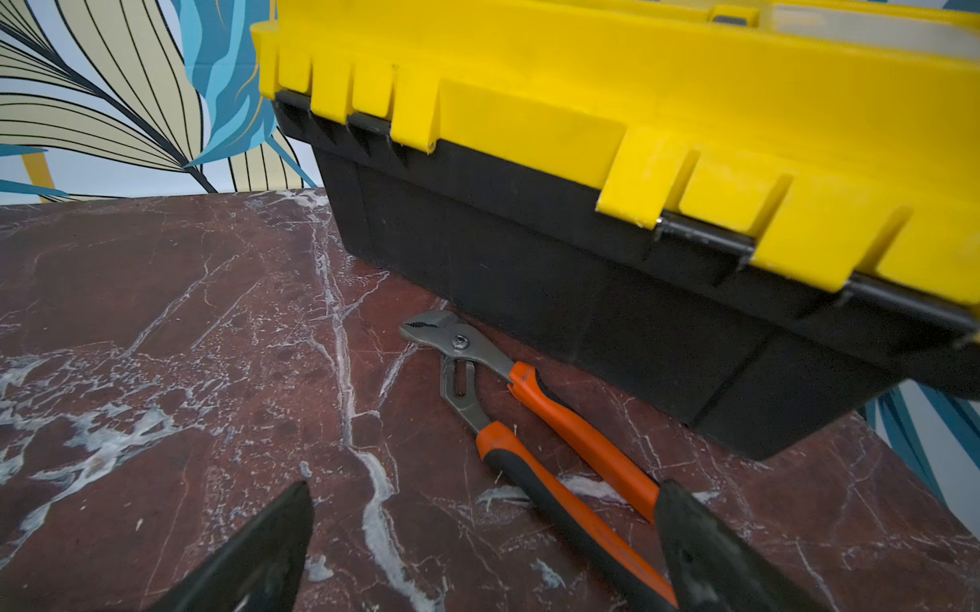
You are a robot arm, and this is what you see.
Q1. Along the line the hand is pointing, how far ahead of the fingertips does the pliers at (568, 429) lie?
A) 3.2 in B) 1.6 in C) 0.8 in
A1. A) 3.2 in

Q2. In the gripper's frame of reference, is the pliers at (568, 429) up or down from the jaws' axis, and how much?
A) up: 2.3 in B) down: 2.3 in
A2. B) down: 2.3 in

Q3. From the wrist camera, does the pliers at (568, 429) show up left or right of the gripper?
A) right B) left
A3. A) right

